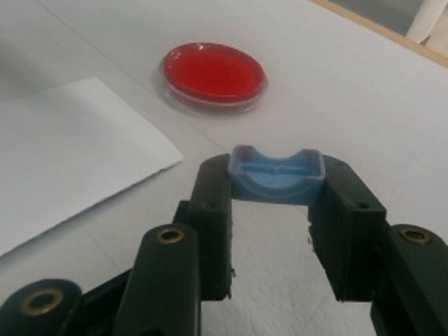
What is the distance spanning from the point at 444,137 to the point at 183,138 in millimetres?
207

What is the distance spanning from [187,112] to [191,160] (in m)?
0.045

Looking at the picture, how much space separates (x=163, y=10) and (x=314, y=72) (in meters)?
0.166

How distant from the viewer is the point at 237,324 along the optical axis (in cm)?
13.7

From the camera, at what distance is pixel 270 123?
0.235 meters

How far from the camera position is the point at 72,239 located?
153 mm

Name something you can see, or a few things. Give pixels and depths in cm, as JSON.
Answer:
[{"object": "blue cap", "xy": [275, 174], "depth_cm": 8.1}]

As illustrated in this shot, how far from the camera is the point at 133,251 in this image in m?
0.153

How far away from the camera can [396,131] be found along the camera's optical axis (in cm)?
25.2

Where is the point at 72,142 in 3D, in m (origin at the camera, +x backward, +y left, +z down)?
(-0.192, 0.085, -0.015)

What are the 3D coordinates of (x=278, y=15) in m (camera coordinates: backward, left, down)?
(-0.372, -0.062, -0.172)

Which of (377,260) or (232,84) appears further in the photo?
(232,84)

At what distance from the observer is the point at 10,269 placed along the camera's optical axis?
0.461 feet

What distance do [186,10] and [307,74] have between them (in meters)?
0.149

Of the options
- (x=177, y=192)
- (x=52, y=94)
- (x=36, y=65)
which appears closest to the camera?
(x=177, y=192)

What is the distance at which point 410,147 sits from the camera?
0.240m

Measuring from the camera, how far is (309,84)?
28.1 centimetres
